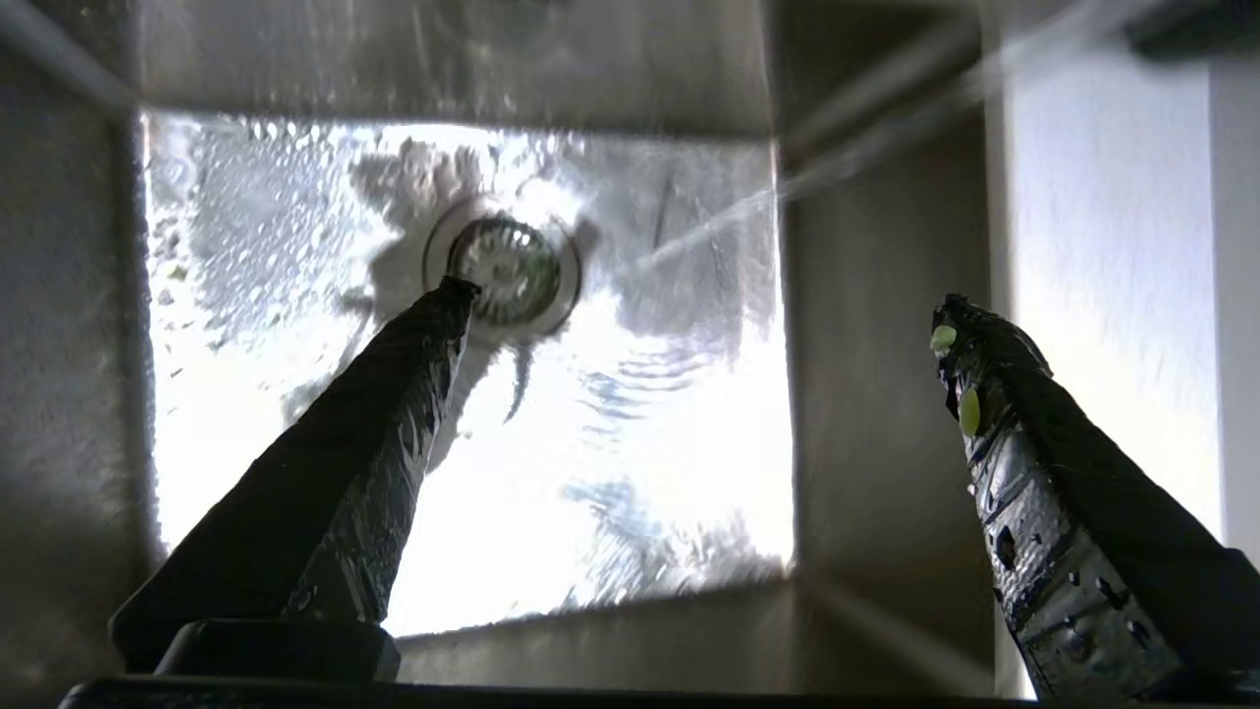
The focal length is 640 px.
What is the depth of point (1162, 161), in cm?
38.5
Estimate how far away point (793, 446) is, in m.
0.528
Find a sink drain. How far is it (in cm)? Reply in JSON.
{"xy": [500, 244], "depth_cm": 47.5}
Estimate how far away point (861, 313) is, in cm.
44.7
